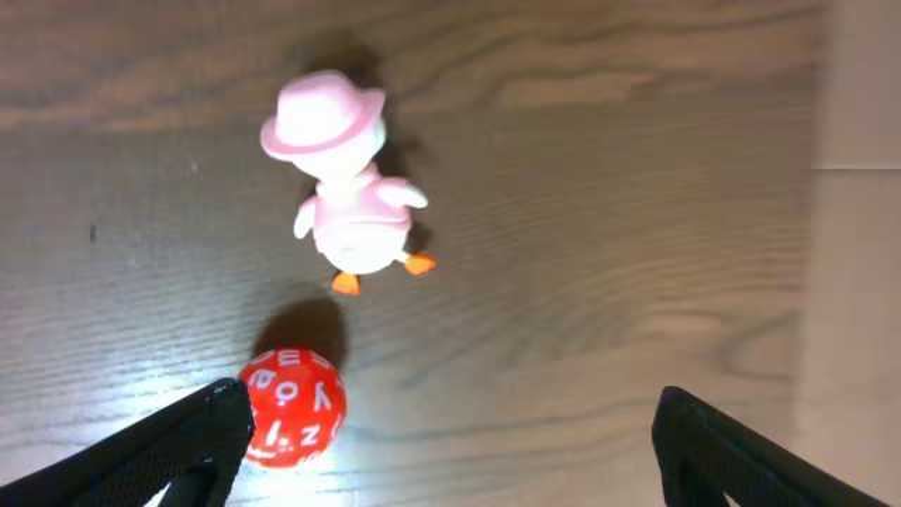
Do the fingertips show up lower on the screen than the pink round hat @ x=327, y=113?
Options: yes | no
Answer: yes
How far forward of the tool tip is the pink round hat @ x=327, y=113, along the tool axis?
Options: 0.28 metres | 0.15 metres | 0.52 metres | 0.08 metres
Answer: 0.15 metres
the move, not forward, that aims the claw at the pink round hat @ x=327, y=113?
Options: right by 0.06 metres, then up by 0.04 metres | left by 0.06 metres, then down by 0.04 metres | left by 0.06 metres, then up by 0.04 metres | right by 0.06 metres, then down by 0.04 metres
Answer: left by 0.06 metres, then up by 0.04 metres
